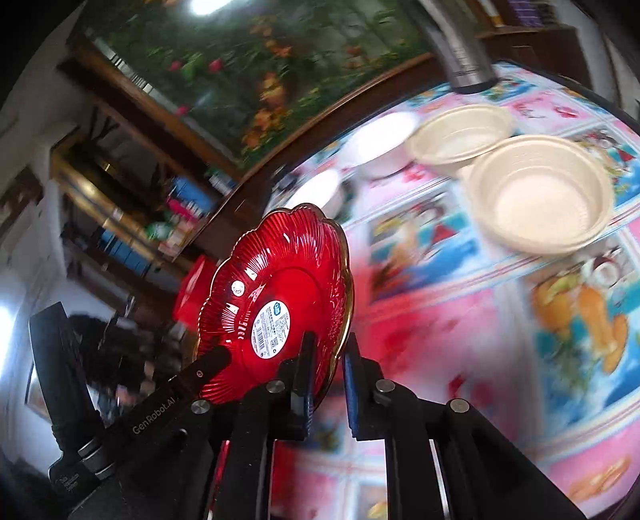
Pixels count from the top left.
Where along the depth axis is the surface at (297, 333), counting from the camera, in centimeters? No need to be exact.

~15 cm.

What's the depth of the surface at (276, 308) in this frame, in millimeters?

~172 mm.

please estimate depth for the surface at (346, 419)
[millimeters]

~190 mm.

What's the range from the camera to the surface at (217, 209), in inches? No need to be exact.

~58 in.

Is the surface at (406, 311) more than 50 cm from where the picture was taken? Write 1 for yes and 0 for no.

0

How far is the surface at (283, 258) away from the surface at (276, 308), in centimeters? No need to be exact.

~4 cm.

